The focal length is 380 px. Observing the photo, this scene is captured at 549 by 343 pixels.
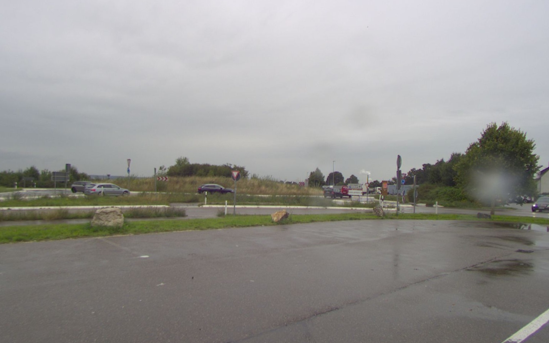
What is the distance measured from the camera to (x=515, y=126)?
79.8ft

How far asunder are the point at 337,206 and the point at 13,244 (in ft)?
101

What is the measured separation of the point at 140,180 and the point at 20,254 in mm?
49076

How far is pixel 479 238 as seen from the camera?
11.2m

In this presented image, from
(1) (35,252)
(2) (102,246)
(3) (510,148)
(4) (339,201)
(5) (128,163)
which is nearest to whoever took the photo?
(1) (35,252)

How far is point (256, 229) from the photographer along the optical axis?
37.4 feet

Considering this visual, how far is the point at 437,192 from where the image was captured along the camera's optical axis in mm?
53916

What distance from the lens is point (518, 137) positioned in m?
24.0

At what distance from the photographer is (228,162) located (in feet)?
235

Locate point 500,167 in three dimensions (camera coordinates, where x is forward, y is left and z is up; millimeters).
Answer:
(23098, -12965, 200)

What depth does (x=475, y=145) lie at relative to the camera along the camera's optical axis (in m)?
25.1

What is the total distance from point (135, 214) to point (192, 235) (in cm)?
1474

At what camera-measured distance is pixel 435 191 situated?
183ft

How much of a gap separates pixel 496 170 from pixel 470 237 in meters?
15.2

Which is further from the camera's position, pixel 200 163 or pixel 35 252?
pixel 200 163

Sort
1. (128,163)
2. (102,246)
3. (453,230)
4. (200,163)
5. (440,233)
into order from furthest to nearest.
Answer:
(200,163)
(128,163)
(453,230)
(440,233)
(102,246)

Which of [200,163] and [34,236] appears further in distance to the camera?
[200,163]

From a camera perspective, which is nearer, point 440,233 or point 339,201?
point 440,233

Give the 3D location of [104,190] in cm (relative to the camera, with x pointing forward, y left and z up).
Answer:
(3764, 1739, -189)

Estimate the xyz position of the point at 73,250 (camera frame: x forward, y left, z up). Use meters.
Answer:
(7.24, 3.97, -1.51)

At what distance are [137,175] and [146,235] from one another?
54.0m

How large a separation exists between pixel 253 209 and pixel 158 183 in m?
22.5

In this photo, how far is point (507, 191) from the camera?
24915 millimetres
